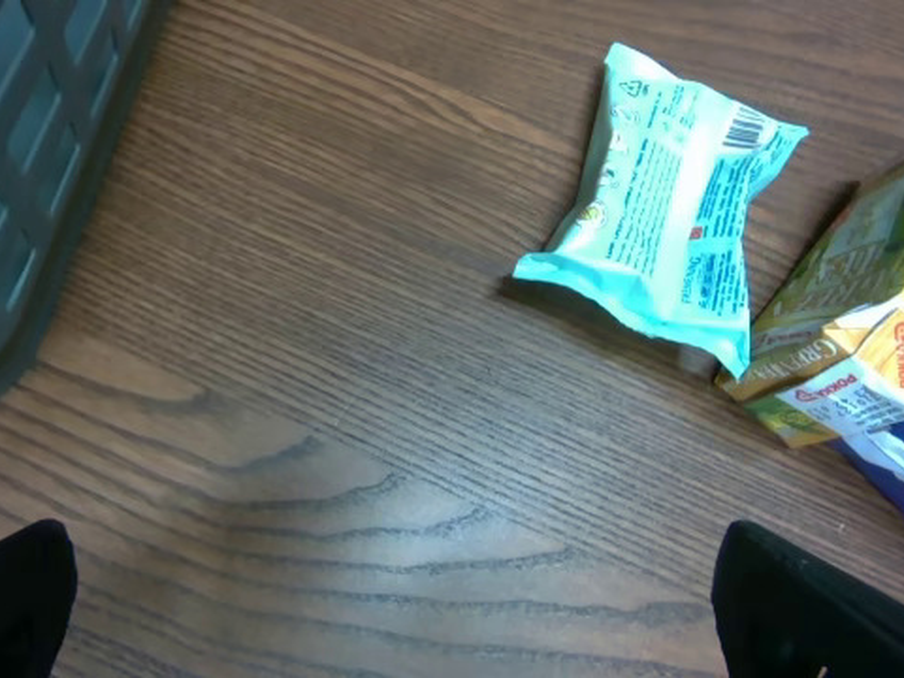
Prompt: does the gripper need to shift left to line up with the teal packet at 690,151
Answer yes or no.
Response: no

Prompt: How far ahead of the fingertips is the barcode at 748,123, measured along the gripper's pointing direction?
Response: 18.3 cm

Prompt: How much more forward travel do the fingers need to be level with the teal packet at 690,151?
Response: 17.2 cm

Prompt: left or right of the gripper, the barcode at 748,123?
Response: right

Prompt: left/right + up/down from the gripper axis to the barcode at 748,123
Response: right by 14.4 cm; up by 4.4 cm

